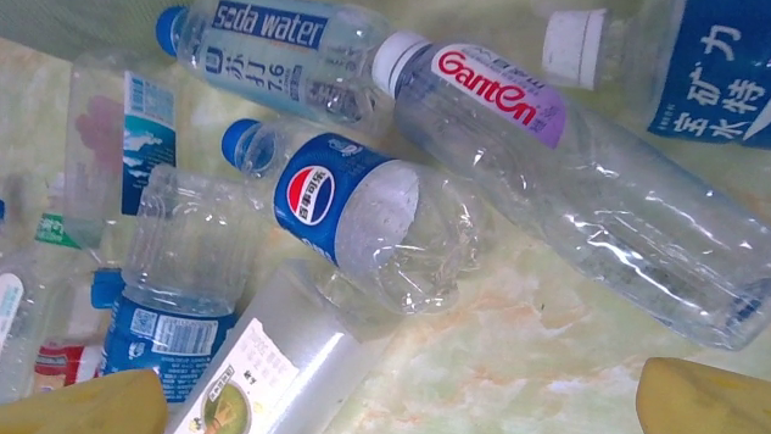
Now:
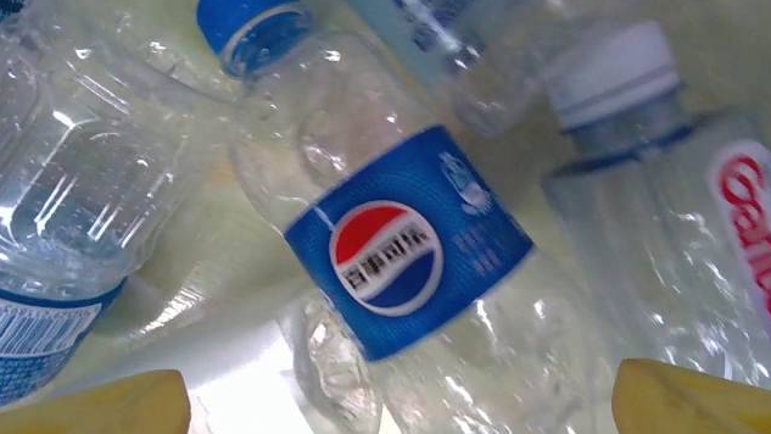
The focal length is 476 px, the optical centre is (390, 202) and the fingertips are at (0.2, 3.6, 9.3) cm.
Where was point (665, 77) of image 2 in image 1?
[417, 45]
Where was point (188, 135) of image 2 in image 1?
[225, 200]
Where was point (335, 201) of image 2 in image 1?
[282, 182]
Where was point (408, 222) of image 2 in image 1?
[314, 172]
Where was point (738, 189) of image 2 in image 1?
[451, 66]
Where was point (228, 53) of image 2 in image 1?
[235, 160]
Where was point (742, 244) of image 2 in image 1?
[469, 89]
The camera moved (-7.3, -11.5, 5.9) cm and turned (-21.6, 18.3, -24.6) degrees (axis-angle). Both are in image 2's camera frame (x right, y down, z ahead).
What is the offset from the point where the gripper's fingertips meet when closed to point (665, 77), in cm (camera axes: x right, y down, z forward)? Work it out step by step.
Match in image 1: (417, 45)
Lens distortion: small
With the camera's turn undone = (417, 45) rotated by (21.6, -18.3, 24.6) degrees = (379, -195)
Parallax in x = 379 - 665 = -286 px
Pixels from centre = 379 - 390 = -11 px
Depth = (focal length * move right - pixels from centre * move ahead) / parallax = (476 * (-7.3) - (-11) * 5.9) / (-286) = (-3474.8 - (-64.9)) / (-286) = -3409.9 / (-286) = 11.9 cm
Right of the camera = (x - centre x) * depth / focal length = (665 - 390) * 11.9 / 476 = 6.9 cm
Down from the camera = (y - centre y) * depth / focal length = (77 - 202) * 11.9 / 476 = -3.1 cm
From the fingertips = (right, down, depth) - fingertips = (6.9, -3.1, 11.9) - (0.2, 3.6, 9.3) = (6.7, -6.7, 2.6) cm
Between the fingers? no
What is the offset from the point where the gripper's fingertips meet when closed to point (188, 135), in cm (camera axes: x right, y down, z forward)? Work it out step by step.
Match in image 1: (225, 200)
Lens distortion: small
With the camera's turn undone = (225, 200) rotated by (21.6, -18.3, 24.6) degrees = (63, -139)
Parallax in y = -139 - 135 = -274 px
Pixels from centre = -139 - 202 = -341 px
Depth = (focal length * move down - pixels from centre * move ahead) / parallax = (476 * (-11.5) - (-341) * 5.9) / (-274) = (-5474 - (-2011.9)) / (-274) = -3462.1 / (-274) = 12.6 cm
Right of the camera = (x - centre x) * depth / focal length = (188 - 390) * 12.6 / 476 = -5.3 cm
Down from the camera = (y - centre y) * depth / focal length = (135 - 202) * 12.6 / 476 = -1.8 cm
From the fingertips = (right, down, depth) - fingertips = (-5.3, -1.8, 12.6) - (0.2, 3.6, 9.3) = (-5.5, -5.4, 3.3) cm
Between the fingers? no
